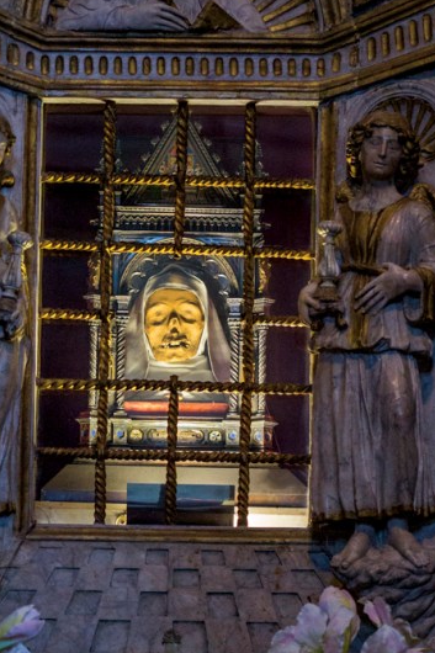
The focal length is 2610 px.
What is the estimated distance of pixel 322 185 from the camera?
950 centimetres

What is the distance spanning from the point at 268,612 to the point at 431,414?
0.89m

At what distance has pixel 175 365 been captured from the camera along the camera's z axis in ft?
31.4

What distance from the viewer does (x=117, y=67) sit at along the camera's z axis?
31.3 feet

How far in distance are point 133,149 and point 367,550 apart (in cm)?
177

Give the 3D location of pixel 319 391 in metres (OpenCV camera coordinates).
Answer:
(0.36, 0.23, 9.16)

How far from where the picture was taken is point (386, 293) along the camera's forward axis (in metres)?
8.94

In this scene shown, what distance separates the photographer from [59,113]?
31.7ft

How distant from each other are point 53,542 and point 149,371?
77 cm

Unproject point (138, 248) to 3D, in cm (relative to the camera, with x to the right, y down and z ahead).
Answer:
(-29, -29, 959)

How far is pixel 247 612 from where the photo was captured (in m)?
8.98

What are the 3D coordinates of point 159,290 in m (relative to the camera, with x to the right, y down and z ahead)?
(-0.21, -0.13, 9.58)

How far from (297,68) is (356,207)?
0.65 m

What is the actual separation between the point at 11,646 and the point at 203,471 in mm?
1866

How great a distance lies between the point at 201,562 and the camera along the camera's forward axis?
9.18 metres

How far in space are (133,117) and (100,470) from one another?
51.9 inches

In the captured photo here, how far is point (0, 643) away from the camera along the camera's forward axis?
7.77 metres

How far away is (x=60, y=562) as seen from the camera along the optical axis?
9.16 meters
